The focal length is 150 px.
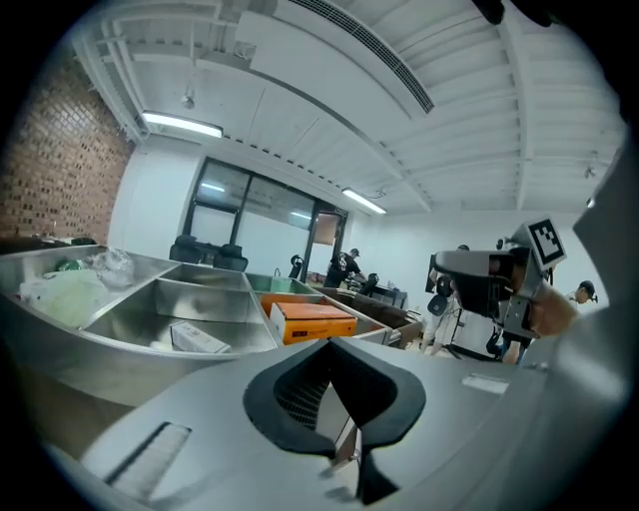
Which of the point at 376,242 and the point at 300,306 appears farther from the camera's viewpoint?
the point at 376,242

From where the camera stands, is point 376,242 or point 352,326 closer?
point 352,326

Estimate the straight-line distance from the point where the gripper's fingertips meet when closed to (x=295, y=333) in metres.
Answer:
0.147

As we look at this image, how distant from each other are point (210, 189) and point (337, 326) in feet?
9.883

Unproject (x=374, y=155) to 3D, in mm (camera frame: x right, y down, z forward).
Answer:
(695, -1307, 1657)

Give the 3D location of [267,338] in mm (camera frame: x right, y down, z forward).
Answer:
(-70, 108, 176)

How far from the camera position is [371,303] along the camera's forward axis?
63.2cm

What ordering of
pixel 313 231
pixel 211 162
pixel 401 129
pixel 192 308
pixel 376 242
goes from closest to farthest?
pixel 192 308 < pixel 401 129 < pixel 211 162 < pixel 313 231 < pixel 376 242

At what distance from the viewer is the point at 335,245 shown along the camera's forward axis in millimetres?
3586

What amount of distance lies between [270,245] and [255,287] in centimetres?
246.4

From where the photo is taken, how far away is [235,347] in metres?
0.208

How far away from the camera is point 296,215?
3035 millimetres

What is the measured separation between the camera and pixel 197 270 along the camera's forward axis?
1.272ft

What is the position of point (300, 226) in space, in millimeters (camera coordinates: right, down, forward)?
(-436, -643, 3101)

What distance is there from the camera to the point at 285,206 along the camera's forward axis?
288.6 cm

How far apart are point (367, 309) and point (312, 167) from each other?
2646 millimetres

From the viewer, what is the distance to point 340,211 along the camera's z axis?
356.5 centimetres

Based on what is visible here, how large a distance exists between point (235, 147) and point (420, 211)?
12.583 feet

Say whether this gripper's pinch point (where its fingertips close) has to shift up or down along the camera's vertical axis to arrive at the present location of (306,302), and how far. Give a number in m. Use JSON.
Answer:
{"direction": "down", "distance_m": 0.066}

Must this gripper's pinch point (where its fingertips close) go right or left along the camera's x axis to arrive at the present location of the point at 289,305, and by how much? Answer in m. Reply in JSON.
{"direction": "left", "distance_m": 0.069}

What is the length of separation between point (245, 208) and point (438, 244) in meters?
3.767

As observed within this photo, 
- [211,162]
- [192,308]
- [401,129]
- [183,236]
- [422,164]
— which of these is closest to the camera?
[192,308]

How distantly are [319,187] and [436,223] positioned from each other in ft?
8.250

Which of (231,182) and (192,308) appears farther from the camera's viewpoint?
(231,182)

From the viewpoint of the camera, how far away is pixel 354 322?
0.282 m

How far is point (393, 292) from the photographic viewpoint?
2869mm

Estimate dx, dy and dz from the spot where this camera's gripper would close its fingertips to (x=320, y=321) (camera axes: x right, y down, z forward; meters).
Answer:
(-0.008, 0.060, 0.139)
